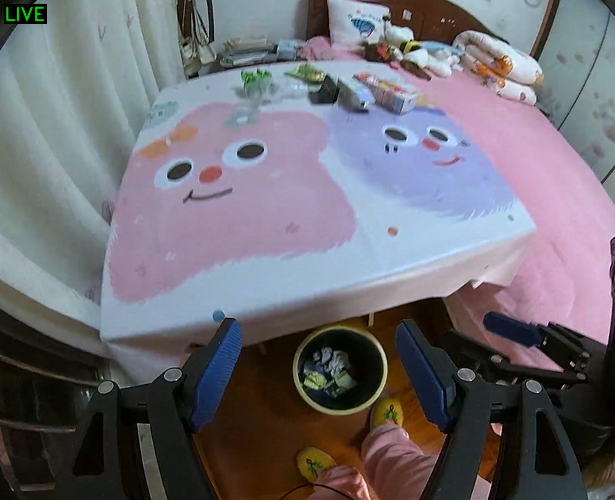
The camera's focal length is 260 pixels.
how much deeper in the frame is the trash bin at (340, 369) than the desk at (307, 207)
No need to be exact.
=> 16 inches
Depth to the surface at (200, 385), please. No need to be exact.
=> 3 inches
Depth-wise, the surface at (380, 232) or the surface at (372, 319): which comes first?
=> The surface at (380, 232)
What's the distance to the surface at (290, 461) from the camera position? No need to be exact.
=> 25 inches
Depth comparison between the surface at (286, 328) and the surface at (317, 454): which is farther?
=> The surface at (317, 454)
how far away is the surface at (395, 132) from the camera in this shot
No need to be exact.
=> 16 inches
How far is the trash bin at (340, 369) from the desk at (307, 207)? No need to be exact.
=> 23 inches
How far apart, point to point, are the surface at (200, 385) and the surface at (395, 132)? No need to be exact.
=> 19 inches
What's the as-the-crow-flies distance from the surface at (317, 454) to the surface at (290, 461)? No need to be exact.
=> 4 inches
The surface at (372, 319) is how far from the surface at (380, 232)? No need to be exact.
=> 25 inches
